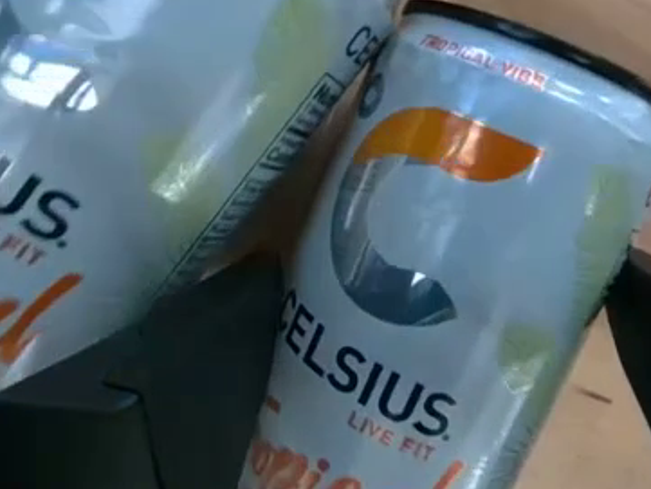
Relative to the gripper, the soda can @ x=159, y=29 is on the left.
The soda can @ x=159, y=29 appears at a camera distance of 7.2 centimeters.
